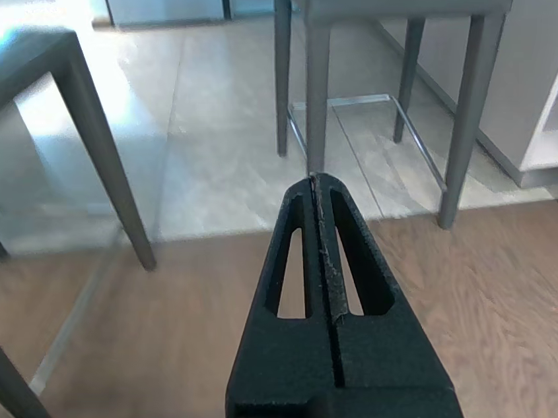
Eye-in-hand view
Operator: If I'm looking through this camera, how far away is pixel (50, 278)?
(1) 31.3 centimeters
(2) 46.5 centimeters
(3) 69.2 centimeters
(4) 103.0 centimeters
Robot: (4)
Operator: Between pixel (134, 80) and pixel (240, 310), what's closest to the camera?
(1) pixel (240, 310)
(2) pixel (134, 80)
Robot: (1)
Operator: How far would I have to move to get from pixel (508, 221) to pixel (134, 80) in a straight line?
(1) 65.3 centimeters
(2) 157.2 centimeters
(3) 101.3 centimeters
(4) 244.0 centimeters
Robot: (2)
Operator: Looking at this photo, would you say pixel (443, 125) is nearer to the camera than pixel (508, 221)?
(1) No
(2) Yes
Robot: (1)
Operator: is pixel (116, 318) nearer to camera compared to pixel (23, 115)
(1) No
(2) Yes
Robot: (2)
